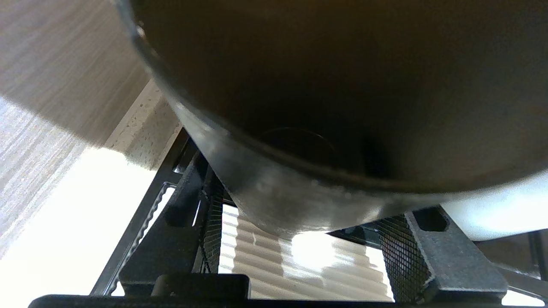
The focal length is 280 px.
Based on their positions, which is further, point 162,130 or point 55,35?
point 162,130

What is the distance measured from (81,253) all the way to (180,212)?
0.415ft

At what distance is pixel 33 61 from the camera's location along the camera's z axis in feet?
0.406

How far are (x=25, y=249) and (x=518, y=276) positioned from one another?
25.7 centimetres

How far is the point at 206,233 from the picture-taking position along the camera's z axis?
81 millimetres

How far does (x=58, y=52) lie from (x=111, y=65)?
36mm

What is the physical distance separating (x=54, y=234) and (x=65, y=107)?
7.5 centimetres

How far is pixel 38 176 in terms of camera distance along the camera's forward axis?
0.469ft

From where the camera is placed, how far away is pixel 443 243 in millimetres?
75

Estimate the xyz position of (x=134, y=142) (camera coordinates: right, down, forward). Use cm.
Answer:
(-9.5, -1.2, 19.1)

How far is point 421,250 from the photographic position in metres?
0.073

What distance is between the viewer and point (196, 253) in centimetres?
7.1

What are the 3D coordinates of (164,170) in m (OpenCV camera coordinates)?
(-0.059, 0.006, 0.152)

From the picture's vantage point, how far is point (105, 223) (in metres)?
0.177

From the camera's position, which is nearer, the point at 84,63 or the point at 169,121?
the point at 84,63

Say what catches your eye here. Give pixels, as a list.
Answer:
- dark grey cup (300, 107)

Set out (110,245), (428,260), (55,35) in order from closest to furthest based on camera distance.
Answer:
(428,260) → (55,35) → (110,245)

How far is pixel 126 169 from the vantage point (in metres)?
0.190
